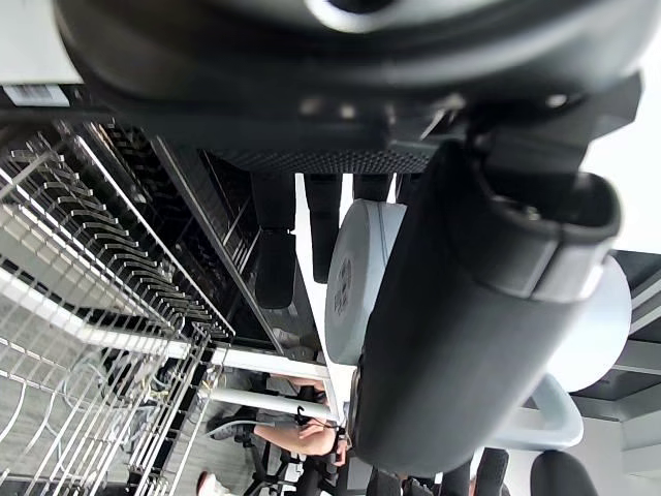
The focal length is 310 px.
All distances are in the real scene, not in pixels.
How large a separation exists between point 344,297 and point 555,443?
9.3 cm

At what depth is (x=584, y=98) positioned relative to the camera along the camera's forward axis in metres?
0.04

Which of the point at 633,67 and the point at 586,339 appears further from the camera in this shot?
the point at 586,339

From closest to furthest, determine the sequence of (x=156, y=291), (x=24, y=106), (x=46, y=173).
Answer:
(x=24, y=106), (x=46, y=173), (x=156, y=291)

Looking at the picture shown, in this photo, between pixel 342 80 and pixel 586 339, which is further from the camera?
pixel 586 339

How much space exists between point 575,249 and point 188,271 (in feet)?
1.69

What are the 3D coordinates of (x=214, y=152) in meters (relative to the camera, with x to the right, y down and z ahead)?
(-0.029, -0.025, 0.069)

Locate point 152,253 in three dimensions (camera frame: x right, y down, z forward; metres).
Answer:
(-0.270, -0.012, 0.432)

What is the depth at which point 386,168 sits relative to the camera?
0.293 ft

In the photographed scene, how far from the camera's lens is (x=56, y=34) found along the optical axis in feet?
0.65

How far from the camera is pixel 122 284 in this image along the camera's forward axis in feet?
1.60

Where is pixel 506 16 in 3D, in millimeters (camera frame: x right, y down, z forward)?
(19, -29, 36)

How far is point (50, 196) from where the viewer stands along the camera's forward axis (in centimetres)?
33.5

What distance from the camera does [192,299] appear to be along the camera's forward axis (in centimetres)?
54.8

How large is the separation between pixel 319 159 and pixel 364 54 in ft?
0.16

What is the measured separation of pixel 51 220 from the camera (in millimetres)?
363

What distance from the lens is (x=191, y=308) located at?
576 mm

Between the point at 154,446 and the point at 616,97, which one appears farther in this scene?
the point at 154,446

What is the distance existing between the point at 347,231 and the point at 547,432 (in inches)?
4.17

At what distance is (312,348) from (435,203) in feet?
2.04

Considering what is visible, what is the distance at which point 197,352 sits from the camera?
24.90 inches

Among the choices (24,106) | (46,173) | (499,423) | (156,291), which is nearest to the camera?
(499,423)

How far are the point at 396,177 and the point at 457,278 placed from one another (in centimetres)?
9.0
